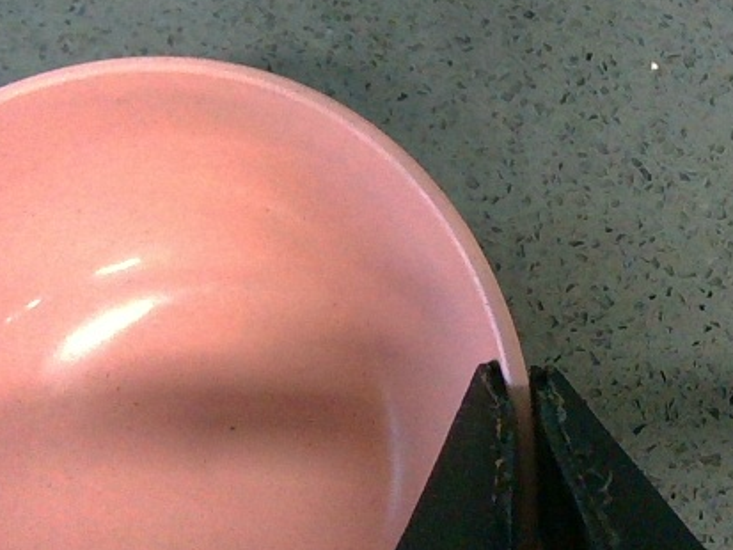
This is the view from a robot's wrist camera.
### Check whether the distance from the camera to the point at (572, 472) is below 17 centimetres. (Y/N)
Y

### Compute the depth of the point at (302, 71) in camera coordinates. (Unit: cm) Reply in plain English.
Around 19.1 centimetres.

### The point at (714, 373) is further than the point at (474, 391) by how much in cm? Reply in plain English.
Depth difference is 5.9 centimetres.

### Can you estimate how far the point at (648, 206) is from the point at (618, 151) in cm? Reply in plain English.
Roughly 1.6 centimetres.

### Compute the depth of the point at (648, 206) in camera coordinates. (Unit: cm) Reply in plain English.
Roughly 16.1 centimetres from the viewpoint.

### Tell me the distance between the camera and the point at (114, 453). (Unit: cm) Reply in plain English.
Somewhere near 15.0 centimetres.

